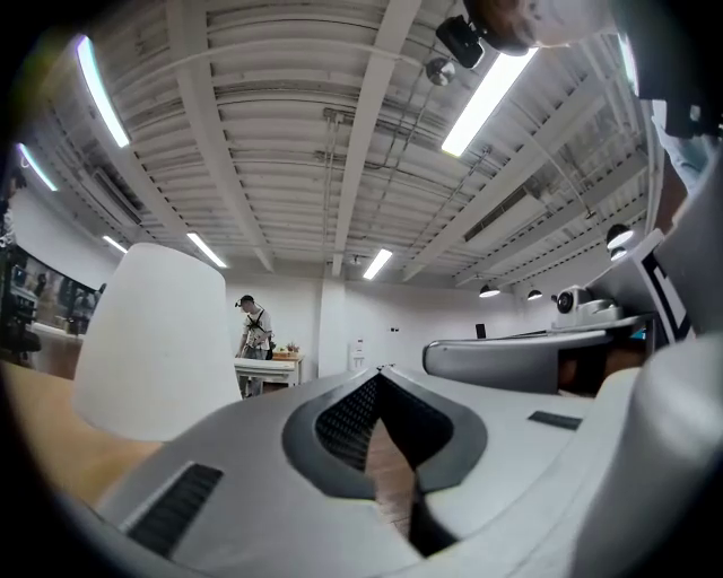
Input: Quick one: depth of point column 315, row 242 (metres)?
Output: 3.239m or so.
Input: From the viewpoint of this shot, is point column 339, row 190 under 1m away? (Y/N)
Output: N
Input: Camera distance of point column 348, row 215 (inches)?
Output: It's 84.0in away.
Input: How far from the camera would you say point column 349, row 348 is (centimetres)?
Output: About 353.0cm.
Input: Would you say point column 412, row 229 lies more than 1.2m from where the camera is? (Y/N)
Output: Y
